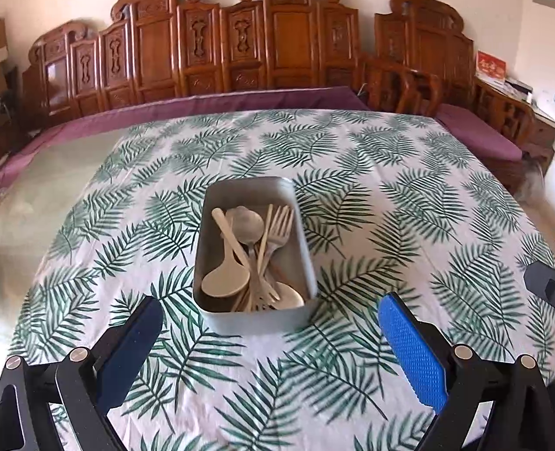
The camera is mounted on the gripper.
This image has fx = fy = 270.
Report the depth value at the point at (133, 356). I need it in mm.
~81 millimeters
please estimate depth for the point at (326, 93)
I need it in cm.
~112.5 centimeters
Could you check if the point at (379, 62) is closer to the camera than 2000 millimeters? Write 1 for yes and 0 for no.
1
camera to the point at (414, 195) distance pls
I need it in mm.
~439 millimeters
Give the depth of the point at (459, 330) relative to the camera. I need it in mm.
~257 millimeters
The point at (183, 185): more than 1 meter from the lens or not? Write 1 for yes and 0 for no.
0
